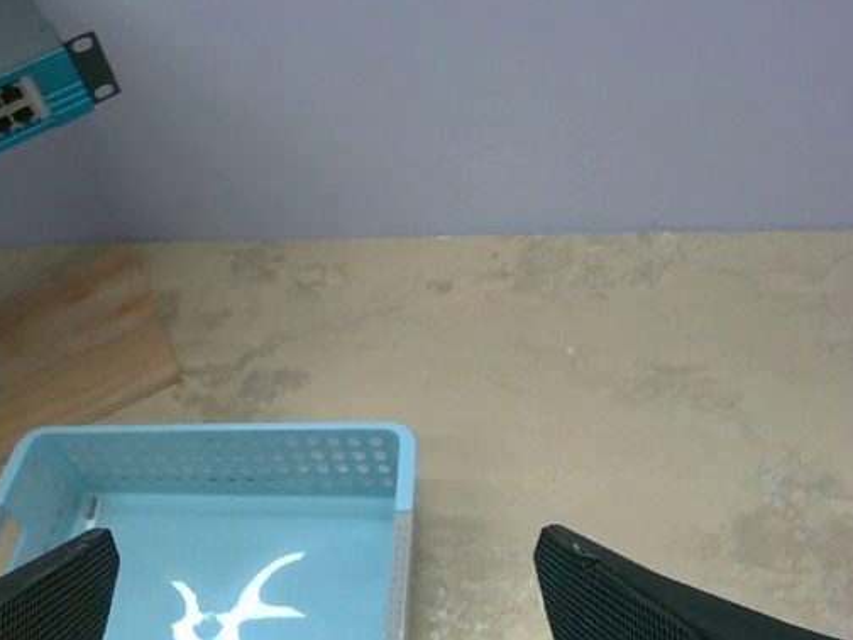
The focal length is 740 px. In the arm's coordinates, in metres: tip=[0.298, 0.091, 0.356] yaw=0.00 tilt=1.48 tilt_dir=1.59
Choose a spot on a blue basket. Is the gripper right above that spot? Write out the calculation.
Blue basket: at (253, 513)
Where the gripper would land: below the picture
Error right in the picture: about -0.135 m
Error up in the picture: about 0.217 m
Picture right, in the arm's axes = (cos(yaw), sin(yaw)) = (cos(0.00), sin(0.00)) = (1.000, 0.000)
Picture up, in the arm's axes = (-sin(yaw), cos(yaw)) = (0.000, 1.000)
Move = error right * picture right + error up * picture up = -0.135 * (1.000, 0.000) + 0.217 * (0.000, 1.000) = (-0.135, 0.217) m
Goal = tip + move = (0.298, 0.091) + (-0.135, 0.217) = (0.163, 0.308) m
Length of the move = sqrt((-0.135)^2 + 0.217^2) = 0.256 m
Lined up (within 0.02 m)? 0.256 >= 0.02, so no
